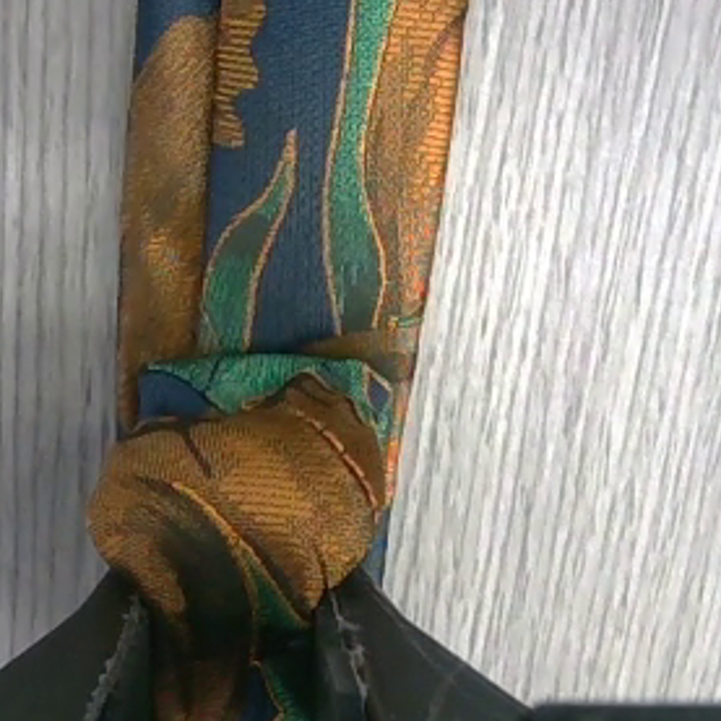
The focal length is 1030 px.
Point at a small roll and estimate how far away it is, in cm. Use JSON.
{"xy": [238, 540], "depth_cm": 11.8}
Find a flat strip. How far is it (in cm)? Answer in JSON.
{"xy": [300, 110], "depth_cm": 12.7}
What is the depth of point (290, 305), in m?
0.133
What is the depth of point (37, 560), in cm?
15.7
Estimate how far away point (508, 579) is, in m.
0.160
